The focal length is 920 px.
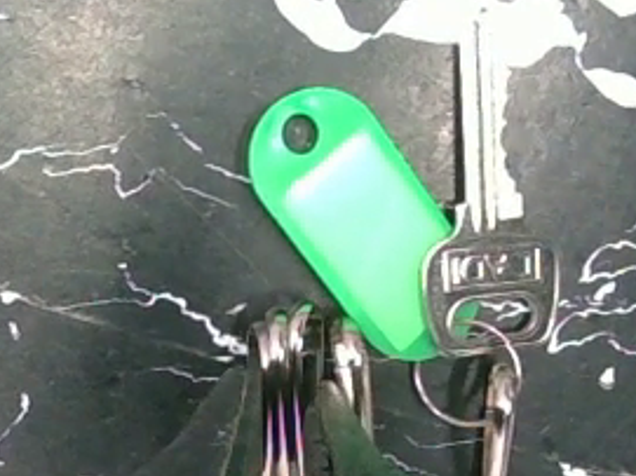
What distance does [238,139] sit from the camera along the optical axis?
0.145 metres

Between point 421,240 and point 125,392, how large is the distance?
0.177ft

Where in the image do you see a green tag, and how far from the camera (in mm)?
(353,216), 146 mm

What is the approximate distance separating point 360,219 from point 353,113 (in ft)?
0.054

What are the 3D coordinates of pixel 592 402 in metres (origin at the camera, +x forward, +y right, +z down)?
(0.159, 0.047, 0.028)

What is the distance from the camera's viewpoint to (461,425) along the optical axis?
0.156 m

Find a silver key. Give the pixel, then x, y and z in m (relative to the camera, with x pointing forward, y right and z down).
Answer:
(486, 275), at (0.151, 0.027, 0.006)

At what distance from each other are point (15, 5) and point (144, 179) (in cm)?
3.2

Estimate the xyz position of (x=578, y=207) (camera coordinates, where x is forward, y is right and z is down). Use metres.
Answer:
(0.154, 0.043, -0.005)

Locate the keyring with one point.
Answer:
(289, 392)

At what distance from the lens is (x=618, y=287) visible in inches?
6.17

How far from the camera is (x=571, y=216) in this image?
0.154m

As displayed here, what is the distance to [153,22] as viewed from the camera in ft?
0.461

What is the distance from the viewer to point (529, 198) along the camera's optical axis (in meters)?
0.153

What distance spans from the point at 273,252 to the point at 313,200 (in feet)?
0.036

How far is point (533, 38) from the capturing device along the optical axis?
0.149 meters

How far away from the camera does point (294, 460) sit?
0.147 m
